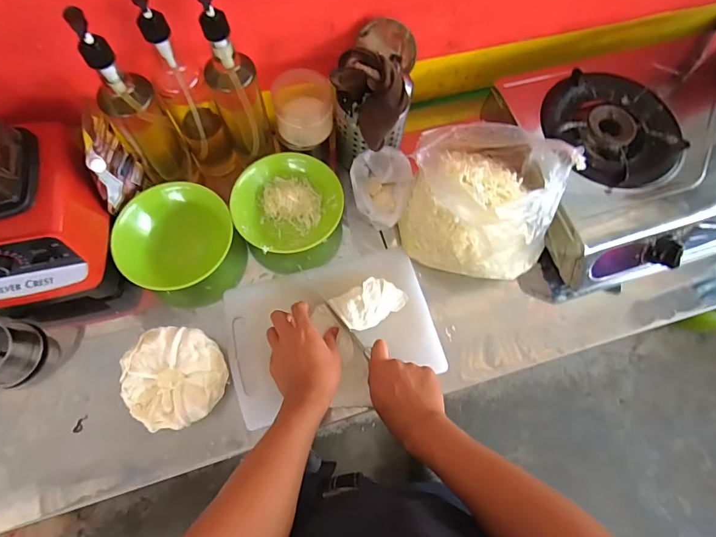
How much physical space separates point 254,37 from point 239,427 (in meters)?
0.546

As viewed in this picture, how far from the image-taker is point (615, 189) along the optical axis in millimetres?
629

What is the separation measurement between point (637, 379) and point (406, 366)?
1.219m

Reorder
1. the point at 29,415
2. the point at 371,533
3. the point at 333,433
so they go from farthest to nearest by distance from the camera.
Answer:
the point at 333,433 → the point at 29,415 → the point at 371,533

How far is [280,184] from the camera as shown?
0.677 meters

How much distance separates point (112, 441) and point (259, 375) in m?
0.217

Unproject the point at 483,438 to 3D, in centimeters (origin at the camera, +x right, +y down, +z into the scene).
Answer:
(40.4, 54.7, 134.4)

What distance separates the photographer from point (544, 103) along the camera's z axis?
0.657 metres

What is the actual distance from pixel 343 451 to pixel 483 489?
3.242 feet

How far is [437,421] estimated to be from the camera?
487 millimetres

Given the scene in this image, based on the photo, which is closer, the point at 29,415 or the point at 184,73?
the point at 184,73

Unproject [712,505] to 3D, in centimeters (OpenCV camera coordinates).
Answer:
(106.5, 70.9, 125.7)

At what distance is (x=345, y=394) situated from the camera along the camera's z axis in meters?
0.594

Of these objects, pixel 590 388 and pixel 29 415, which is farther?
pixel 590 388

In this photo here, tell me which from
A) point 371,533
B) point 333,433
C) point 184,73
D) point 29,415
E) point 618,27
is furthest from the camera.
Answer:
point 333,433

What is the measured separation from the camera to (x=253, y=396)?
0.601 metres

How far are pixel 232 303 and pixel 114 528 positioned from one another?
106.7 centimetres

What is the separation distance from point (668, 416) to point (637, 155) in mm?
1075

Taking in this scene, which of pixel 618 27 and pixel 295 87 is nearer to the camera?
pixel 295 87

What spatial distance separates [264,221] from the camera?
673 millimetres

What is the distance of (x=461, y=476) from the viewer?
42.2 centimetres

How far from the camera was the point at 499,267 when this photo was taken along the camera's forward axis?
0.619 m

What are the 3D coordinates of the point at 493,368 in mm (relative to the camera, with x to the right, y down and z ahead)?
(211, 156, 649)
